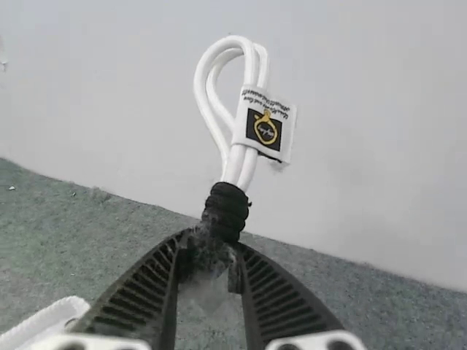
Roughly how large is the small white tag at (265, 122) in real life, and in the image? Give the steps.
Physical size ≈ 2.4 cm
Opposite edges: (260, 154), (270, 95)
Size in pixels = √((270 - 260)² + (154 - 95)²) = 60 px
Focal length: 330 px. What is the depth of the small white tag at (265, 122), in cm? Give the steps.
Distance from the camera = focal length × physical size / size in pixels = 330 × 2.4 / 60 = 13.2 cm
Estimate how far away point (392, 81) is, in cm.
32.3
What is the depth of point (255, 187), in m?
0.436
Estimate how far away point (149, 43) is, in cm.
37.1
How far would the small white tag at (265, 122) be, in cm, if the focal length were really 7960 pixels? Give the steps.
Distance from the camera = focal length × physical size / size in pixels = 7960 × 2.4 / 60 = 318.4 cm
